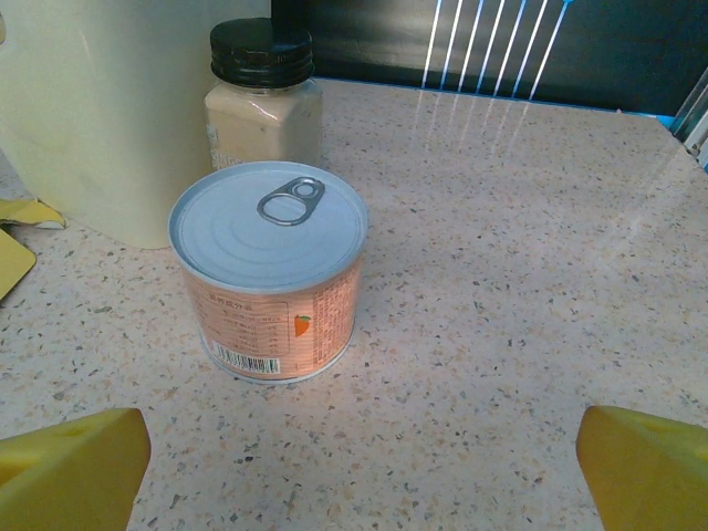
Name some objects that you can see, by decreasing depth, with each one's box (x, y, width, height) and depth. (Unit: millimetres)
1. jar with black lid: [205, 18, 117, 151]; 178 mm
2. large cream plastic container: [0, 0, 270, 248]; 178 mm
3. orange tin can: [169, 162, 198, 222]; 152 mm

